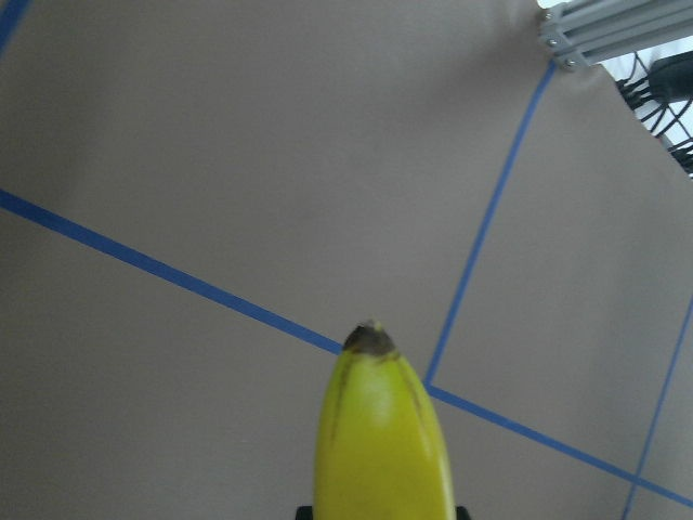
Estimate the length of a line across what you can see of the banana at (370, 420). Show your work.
Real span ≈ 3.8 cm
Edges: (319, 420), (437, 420)
Span in the image = 437 − 319 = 118 px
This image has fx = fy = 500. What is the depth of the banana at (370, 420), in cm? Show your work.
Depth = focal length × real span / span in the image = 500 × 3.8 / 118 = 16.1 cm
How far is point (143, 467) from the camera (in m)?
0.357
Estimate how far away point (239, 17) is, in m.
0.366
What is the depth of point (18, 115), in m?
0.305
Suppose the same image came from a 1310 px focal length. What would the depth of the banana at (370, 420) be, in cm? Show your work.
Depth = focal length × real span / span in the image = 1310 × 3.8 / 118 = 42.2 cm
